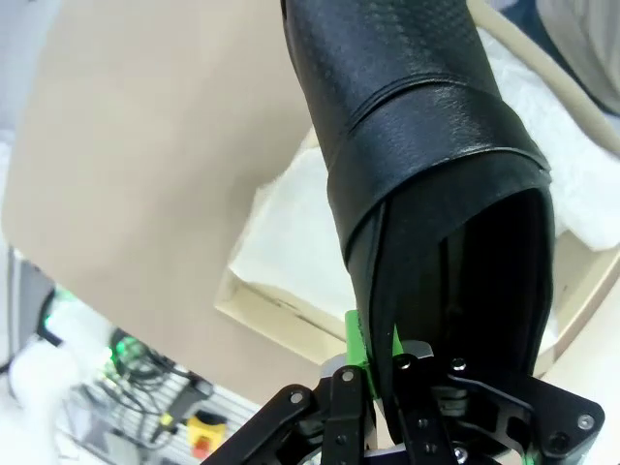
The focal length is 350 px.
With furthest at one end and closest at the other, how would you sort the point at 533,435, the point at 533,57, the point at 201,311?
the point at 201,311 → the point at 533,57 → the point at 533,435

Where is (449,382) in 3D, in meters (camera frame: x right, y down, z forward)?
(0.041, 0.041, 0.099)

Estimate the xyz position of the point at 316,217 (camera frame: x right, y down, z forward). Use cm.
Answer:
(-0.1, -2.6, 29.0)

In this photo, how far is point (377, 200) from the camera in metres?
0.088

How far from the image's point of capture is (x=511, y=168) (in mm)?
81

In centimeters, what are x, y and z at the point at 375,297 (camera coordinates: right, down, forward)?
(1.6, 1.3, 9.5)

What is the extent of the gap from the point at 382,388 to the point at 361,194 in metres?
0.060

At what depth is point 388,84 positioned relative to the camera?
92 mm

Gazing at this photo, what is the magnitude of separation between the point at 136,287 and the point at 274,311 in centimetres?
20.2

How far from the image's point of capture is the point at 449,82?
0.292ft

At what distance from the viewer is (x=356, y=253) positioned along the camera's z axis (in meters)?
0.099

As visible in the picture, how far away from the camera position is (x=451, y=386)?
0.098m

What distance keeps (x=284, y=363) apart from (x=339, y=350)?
82 mm

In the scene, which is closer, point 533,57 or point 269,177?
point 533,57

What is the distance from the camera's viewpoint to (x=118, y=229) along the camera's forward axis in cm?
41.8

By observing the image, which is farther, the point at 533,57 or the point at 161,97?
the point at 161,97

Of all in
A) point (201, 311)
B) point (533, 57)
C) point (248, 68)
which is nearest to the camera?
point (533, 57)

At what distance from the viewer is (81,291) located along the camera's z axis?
0.461 meters

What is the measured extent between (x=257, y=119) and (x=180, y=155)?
0.334 ft

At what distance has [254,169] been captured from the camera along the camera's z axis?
38.2cm

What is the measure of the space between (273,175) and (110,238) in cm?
24.8

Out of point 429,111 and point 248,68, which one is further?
point 248,68

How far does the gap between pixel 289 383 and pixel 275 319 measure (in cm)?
11.3
